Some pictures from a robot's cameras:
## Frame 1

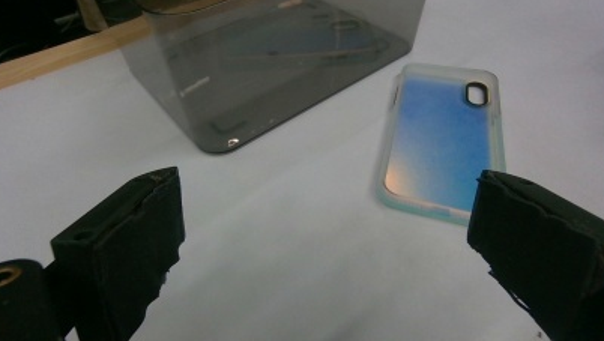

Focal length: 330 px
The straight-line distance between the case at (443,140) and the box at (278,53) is 12.9 centimetres.
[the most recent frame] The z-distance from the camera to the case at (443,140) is 23.2 centimetres.
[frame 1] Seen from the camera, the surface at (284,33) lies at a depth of 19.7 centimetres.
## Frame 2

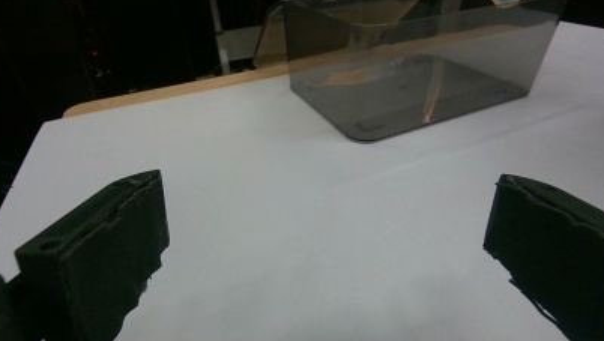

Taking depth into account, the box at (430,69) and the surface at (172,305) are 25.8 centimetres apart.
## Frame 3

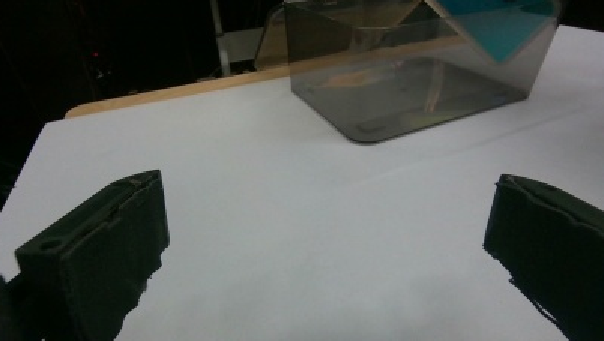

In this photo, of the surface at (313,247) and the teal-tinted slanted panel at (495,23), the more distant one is the teal-tinted slanted panel at (495,23).
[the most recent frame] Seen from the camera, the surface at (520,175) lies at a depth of 25.0 centimetres.
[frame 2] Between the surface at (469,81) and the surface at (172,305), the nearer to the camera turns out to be the surface at (172,305).
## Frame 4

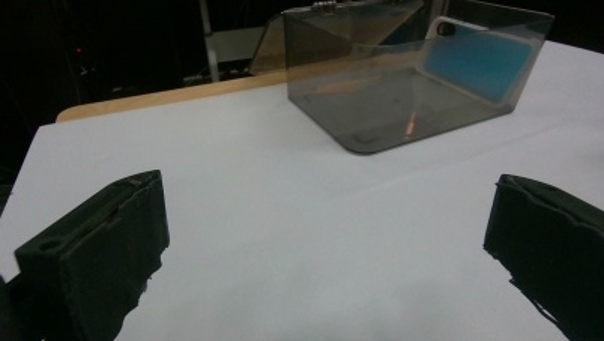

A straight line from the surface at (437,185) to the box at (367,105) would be 8.7 centimetres long.
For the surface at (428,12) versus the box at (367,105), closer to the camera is the box at (367,105).
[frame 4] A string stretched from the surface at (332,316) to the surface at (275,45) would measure 33.8 centimetres.
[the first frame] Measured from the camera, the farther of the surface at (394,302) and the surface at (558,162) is the surface at (558,162).
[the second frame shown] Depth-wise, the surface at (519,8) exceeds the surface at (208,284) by 9.5 centimetres.
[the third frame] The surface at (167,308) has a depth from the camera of 17.2 centimetres.
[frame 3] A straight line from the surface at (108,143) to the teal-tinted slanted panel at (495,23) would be 36.8 centimetres long.
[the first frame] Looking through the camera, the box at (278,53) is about 20.3 centimetres away.
